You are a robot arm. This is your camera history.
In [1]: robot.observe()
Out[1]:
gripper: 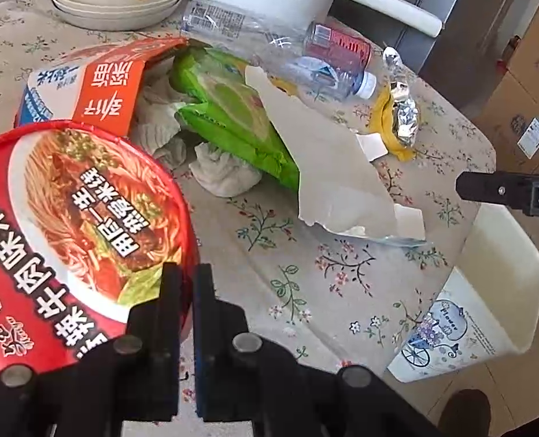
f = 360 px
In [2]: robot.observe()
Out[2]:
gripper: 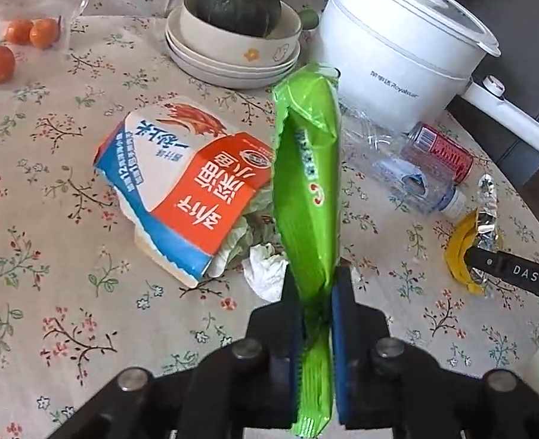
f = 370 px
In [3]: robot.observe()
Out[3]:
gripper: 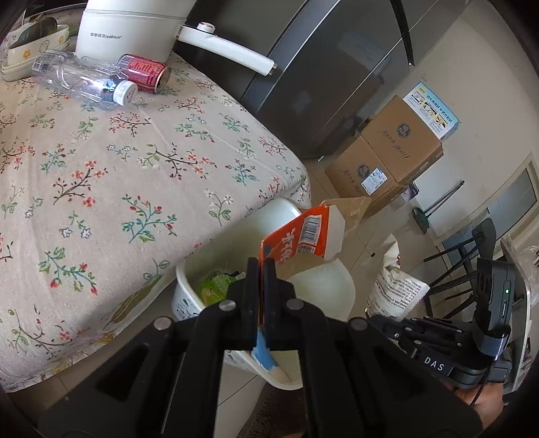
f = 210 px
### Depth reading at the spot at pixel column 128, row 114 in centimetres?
roughly 20.2 centimeters

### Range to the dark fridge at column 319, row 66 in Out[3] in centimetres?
roughly 41.9 centimeters

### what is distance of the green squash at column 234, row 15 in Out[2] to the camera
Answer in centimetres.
roughly 35.5 centimeters

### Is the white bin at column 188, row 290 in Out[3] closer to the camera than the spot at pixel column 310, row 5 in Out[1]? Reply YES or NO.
YES

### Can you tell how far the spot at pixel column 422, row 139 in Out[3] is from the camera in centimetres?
roughly 66.8 centimeters

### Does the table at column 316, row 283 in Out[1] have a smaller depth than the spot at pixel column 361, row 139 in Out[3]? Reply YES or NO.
YES

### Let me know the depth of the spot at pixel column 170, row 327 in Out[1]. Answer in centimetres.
roughly 8.6 centimeters

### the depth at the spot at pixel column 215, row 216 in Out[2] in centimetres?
roughly 25.1 centimeters

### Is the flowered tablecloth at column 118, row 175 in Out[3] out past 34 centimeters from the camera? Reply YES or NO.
NO

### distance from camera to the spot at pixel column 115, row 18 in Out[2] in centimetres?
roughly 42.5 centimeters

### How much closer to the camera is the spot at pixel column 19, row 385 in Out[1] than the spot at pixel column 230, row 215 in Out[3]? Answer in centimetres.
14.4 centimeters

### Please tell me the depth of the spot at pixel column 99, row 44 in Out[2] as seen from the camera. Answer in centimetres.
roughly 39.1 centimeters

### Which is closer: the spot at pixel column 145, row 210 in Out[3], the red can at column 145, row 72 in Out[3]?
the spot at pixel column 145, row 210 in Out[3]

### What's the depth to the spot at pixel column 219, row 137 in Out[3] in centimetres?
roughly 26.4 centimeters

